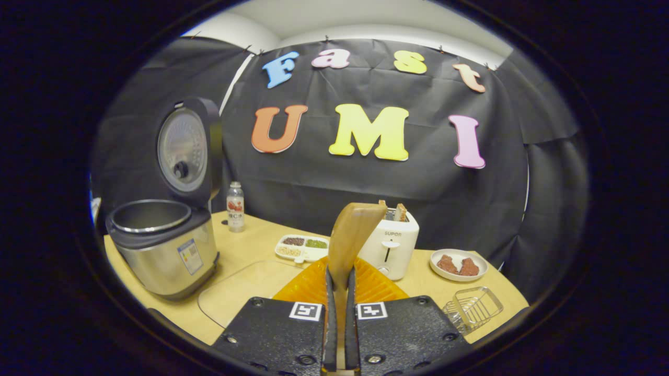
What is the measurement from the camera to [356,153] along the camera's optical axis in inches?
28.56

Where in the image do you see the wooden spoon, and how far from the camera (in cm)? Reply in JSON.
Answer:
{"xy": [350, 237], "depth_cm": 10.1}

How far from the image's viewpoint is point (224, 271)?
283 millimetres

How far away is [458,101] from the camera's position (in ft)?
1.95

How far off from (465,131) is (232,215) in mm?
1076

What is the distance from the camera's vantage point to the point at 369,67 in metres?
0.69

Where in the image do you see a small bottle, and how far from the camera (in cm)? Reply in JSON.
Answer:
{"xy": [235, 206], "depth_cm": 50.0}

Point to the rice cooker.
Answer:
(161, 251)

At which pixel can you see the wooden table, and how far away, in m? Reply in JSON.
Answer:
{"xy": [251, 245], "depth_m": 0.448}

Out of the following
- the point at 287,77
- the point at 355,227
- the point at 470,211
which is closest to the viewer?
the point at 355,227

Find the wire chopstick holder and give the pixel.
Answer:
[473, 308]

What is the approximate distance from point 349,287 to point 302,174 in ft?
2.35

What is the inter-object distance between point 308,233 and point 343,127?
1.816 ft

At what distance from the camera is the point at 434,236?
0.65m

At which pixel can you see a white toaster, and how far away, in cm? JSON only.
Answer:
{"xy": [392, 243], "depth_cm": 32.6}

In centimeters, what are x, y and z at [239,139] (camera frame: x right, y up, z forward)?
(-55.2, 33.6, 81.0)

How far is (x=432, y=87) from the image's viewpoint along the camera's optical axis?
0.63 metres

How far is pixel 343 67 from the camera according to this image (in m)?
0.71

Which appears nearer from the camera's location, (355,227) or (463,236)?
(355,227)

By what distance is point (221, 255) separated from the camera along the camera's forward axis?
1.135 ft

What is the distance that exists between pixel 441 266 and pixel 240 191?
0.71 m

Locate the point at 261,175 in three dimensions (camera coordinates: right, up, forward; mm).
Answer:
(-383, 91, 797)
